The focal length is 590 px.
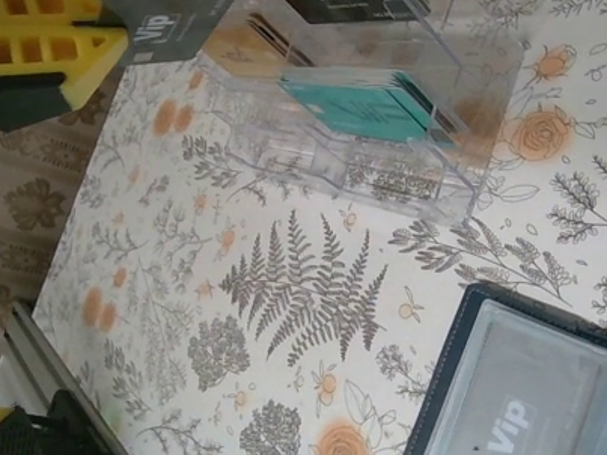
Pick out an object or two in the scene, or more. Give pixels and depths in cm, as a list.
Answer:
- grey VIP credit card (520, 442): 24.9 cm
- card holder (558, 434): 23.8 cm
- box (362, 103): 29.2 cm

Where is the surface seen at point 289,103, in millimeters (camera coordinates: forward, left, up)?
(439, 10, 93)

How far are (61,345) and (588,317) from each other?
0.538 metres

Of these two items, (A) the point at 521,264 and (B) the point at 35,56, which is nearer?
(B) the point at 35,56

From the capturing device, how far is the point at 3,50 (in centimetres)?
21.7

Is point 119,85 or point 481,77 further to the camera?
point 119,85

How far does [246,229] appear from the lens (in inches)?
17.49

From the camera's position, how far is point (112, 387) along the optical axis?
52.8cm

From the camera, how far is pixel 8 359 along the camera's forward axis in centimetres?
72.3

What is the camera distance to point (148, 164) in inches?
23.17

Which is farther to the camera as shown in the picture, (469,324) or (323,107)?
(323,107)

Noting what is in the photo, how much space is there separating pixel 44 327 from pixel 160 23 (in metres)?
0.521

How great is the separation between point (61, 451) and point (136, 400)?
69mm

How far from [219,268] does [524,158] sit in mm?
250

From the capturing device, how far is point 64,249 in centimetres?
68.7

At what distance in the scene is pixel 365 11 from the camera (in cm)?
28.0

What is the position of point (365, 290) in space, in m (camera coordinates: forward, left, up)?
(0.345, -0.036, -0.036)

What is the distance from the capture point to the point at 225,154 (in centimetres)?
49.1
